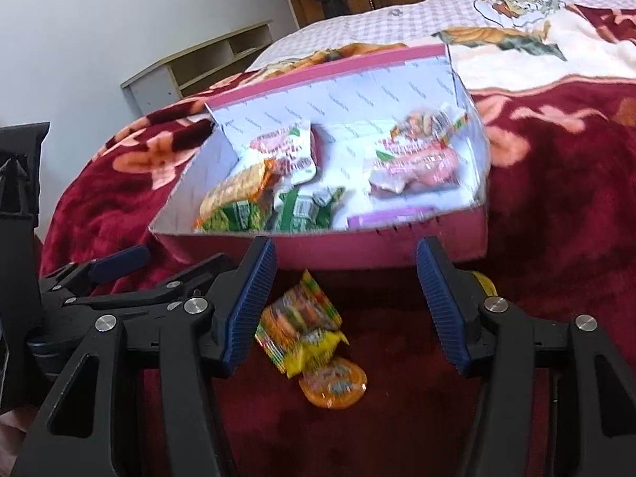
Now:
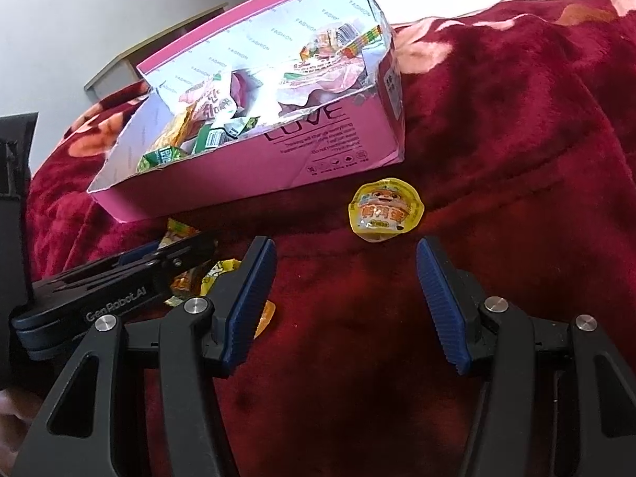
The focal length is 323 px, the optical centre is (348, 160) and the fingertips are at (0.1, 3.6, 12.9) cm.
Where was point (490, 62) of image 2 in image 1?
[563, 169]
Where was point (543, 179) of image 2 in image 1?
[597, 291]
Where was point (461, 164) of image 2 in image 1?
[532, 266]
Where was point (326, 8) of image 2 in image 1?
[413, 82]
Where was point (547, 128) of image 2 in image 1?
[606, 246]
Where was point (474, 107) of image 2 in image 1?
[547, 212]
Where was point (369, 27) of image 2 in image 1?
[458, 115]
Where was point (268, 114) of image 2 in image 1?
[358, 191]
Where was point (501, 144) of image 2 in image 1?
[566, 251]
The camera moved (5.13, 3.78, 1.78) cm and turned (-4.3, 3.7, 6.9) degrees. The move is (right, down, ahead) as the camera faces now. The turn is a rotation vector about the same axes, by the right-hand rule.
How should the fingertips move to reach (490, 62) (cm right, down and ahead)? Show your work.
Match in image 1: (563, 169)
Lens distortion: too large to triangulate
Depth by eye ≈ 19.3 cm
Right of the camera ≈ 9.4 cm
Down from the camera ≈ -6.5 cm
Offset = (right, down, depth) - fingertips = (9.4, -6.5, 19.3) - (0.1, 3.6, 12.9) = (9.3, -10.1, 6.4) cm
Between the fingers? no
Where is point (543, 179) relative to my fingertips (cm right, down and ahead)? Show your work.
Match in image 1: (597, 291)
Lens distortion: too large to triangulate
Depth by eye ≈ 12.4 cm
Right of the camera ≈ 8.6 cm
Down from the camera ≈ 0.9 cm
Offset = (right, down, depth) - fingertips = (8.6, 0.9, 12.4) - (0.1, 3.6, 12.9) = (8.5, -2.7, -0.5) cm
Between the fingers? no
